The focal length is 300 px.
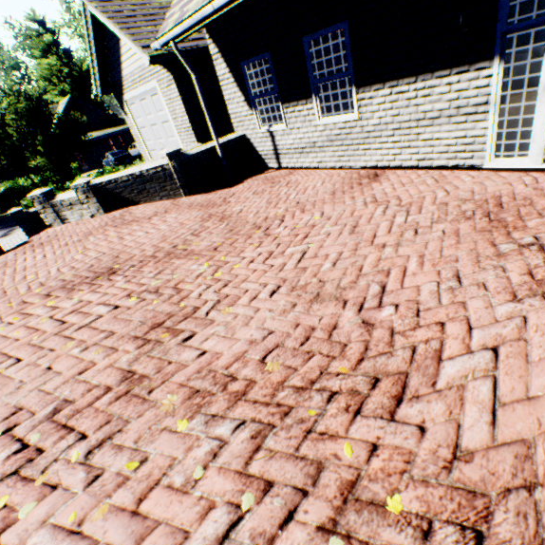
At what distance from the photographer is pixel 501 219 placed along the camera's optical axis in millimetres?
3544

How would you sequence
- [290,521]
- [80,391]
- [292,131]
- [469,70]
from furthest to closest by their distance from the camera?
1. [292,131]
2. [469,70]
3. [80,391]
4. [290,521]

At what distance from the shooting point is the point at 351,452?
184cm

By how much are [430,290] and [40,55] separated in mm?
84178

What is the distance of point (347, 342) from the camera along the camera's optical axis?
2.56 m

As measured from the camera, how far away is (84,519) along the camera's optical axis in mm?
1883

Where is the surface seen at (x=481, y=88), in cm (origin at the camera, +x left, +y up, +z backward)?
(-310, 272, -428)

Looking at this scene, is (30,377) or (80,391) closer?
(80,391)

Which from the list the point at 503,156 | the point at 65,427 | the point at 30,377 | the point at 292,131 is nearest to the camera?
the point at 65,427

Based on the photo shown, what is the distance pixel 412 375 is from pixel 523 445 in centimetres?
67

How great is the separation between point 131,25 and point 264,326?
1103 cm

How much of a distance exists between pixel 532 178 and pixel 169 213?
6524mm

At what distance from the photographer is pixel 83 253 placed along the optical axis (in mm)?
5636

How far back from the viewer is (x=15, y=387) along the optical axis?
9.85ft

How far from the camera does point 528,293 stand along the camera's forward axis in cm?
250

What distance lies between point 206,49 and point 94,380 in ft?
34.0

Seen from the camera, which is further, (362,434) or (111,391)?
(111,391)

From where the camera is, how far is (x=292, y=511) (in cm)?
167

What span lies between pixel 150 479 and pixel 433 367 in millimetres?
2031

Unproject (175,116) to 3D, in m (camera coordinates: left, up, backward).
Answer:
(3.34, 5.42, -10.48)

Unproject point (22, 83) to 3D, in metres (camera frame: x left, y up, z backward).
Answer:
(54.95, 41.84, -67.85)

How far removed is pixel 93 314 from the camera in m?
3.80

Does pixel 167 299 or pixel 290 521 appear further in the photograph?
pixel 167 299
